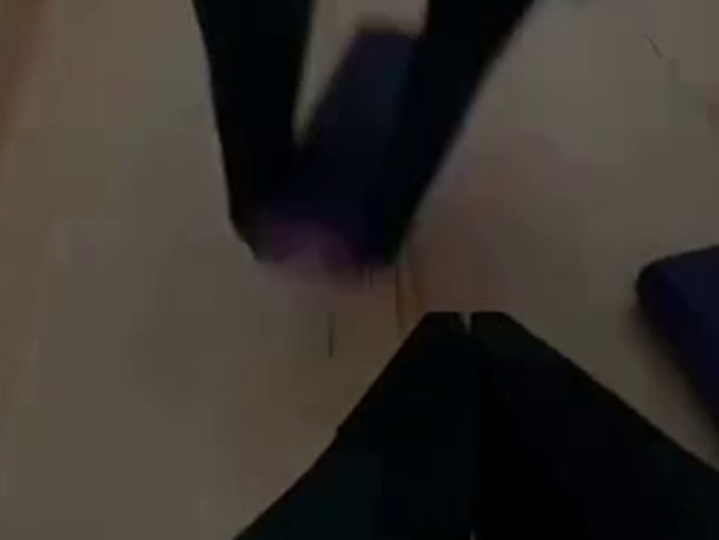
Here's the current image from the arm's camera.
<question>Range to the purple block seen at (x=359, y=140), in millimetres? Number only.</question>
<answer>189</answer>
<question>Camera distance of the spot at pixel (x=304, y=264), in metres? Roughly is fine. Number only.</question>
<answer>0.19</answer>
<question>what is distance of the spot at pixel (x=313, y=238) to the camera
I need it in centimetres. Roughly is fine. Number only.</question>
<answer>19</answer>
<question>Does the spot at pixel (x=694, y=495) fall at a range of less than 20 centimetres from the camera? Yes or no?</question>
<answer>Yes.</answer>
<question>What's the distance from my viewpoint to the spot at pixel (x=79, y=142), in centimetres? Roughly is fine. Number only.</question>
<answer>27</answer>
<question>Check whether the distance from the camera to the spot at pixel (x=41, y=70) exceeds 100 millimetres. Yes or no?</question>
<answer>Yes.</answer>
